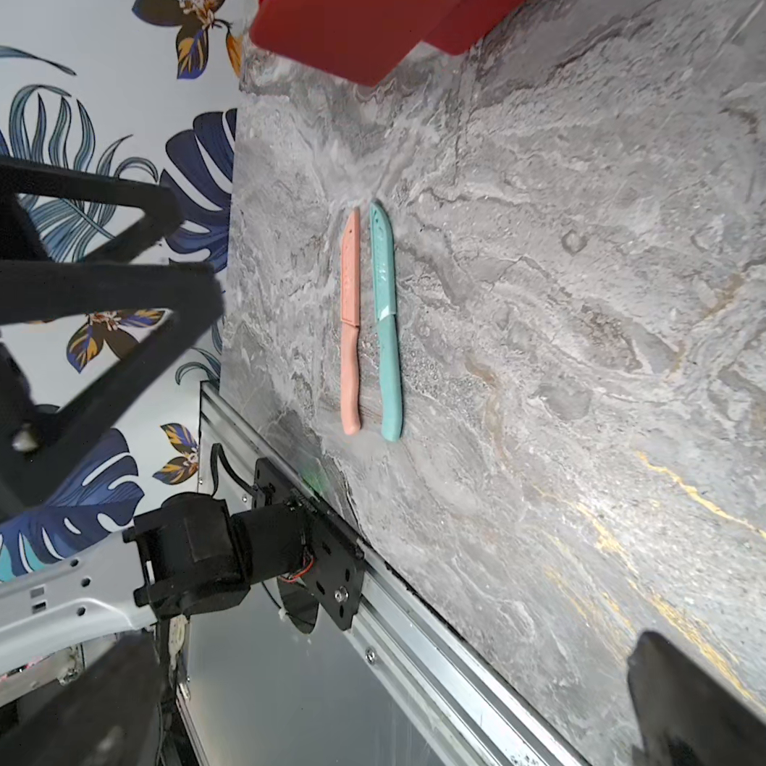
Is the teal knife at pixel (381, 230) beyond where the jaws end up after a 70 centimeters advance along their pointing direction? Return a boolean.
False
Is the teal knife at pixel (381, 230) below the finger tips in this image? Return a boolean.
False.
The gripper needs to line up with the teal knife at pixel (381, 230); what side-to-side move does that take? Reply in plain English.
The off-center distance of the teal knife at pixel (381, 230) from the gripper centerline is 1.4 centimeters to the left.
